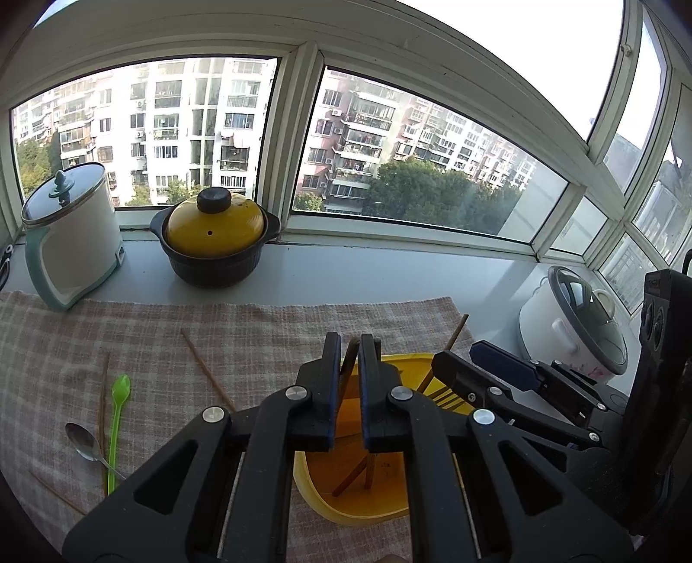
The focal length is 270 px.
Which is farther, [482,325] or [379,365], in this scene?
[482,325]

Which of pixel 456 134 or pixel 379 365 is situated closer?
pixel 379 365

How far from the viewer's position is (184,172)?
0.38 m

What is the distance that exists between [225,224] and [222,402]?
218mm

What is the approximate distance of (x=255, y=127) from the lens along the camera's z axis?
369 mm

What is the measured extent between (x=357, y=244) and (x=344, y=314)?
19.0cm

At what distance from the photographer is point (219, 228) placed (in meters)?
0.31

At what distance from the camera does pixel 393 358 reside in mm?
193

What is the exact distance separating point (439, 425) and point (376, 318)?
1.111 feet

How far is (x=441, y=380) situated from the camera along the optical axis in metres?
0.14

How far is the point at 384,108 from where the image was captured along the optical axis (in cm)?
39.6

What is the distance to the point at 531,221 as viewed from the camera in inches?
28.54

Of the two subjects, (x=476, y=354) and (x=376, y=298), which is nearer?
(x=476, y=354)

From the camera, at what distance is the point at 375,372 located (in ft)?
0.30

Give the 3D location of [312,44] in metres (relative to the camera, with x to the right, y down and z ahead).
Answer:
(-0.047, -0.301, 0.253)

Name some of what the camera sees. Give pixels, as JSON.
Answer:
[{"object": "green spoon", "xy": [117, 416]}, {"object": "metal spoon", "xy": [82, 442]}]

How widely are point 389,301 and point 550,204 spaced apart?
0.72m

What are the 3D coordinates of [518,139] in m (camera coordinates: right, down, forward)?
(0.386, -0.301, 0.454)
